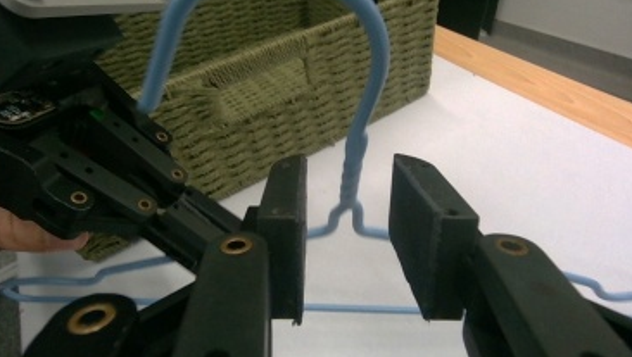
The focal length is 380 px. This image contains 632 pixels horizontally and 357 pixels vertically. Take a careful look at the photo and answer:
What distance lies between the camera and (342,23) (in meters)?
0.311

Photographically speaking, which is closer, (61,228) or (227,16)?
(61,228)

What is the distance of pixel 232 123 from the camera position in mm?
308

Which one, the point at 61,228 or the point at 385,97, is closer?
the point at 61,228

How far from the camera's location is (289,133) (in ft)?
1.132

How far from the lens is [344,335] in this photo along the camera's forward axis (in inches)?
9.83

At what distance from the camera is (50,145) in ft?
0.441

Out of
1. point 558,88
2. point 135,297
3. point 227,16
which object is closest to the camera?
point 135,297

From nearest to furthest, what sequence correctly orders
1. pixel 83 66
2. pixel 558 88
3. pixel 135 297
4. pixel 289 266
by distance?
pixel 289 266 < pixel 83 66 < pixel 135 297 < pixel 558 88

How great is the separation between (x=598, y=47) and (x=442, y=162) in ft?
5.240

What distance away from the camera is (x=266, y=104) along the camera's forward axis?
1.049 ft

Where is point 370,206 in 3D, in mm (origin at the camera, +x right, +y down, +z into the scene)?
(46, 23, 321)

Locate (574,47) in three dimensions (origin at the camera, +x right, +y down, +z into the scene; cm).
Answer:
(106.8, -54.3, 153.0)

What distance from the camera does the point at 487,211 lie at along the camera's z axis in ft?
1.001

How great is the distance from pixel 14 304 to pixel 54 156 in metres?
1.255

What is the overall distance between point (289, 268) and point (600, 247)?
0.959 ft

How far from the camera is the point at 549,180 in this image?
32.0cm

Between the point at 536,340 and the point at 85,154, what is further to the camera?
the point at 85,154

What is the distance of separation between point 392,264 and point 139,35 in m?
0.417

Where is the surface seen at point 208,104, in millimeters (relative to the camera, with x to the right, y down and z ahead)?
(-83, -57, 288)

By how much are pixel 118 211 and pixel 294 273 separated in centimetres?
9.7

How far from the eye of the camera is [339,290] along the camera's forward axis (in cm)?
27.2

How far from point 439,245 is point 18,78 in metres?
0.137
